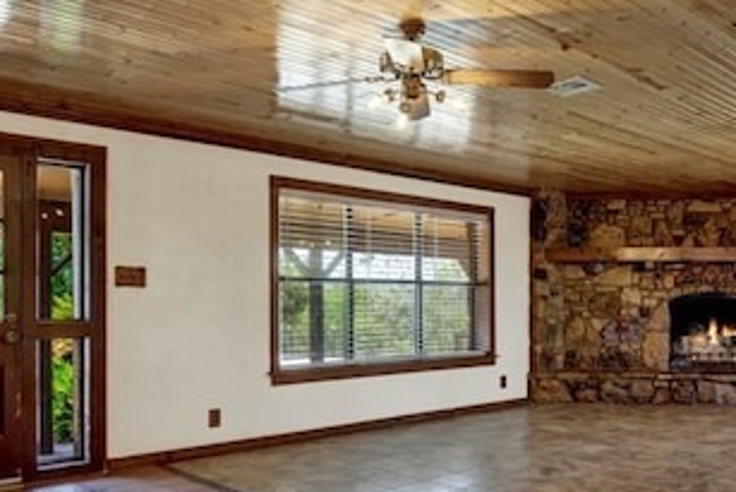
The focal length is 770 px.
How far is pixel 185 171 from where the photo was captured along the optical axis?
5636mm

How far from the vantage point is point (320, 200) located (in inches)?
262

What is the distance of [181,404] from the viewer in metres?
5.51

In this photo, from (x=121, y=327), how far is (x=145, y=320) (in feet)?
0.63

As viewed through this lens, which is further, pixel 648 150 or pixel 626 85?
pixel 648 150

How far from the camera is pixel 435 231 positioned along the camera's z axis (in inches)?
306

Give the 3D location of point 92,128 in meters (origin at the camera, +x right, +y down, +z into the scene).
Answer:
(-1.85, -0.78, 5.14)

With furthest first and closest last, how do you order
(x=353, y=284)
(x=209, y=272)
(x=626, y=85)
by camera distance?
(x=353, y=284), (x=209, y=272), (x=626, y=85)

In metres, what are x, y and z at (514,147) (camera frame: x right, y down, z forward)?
(1.19, -0.80, 6.47)

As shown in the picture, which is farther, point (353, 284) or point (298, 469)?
point (353, 284)

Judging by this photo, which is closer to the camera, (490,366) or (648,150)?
(648,150)

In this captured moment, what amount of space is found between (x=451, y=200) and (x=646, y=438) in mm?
2851

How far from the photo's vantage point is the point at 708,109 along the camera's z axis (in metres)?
5.24

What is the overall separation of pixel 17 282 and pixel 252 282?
180 cm

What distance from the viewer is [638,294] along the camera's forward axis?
8765 mm

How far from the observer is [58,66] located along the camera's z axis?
13.8 feet

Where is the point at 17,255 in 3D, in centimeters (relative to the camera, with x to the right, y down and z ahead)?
(-221, 7, 477)

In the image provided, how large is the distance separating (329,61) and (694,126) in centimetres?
297

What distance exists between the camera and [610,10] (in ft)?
11.5

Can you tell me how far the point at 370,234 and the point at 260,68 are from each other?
9.94 feet

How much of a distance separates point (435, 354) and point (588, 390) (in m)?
2.09

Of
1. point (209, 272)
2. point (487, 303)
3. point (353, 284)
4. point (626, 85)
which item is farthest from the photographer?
point (487, 303)

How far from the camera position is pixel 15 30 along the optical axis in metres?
3.66
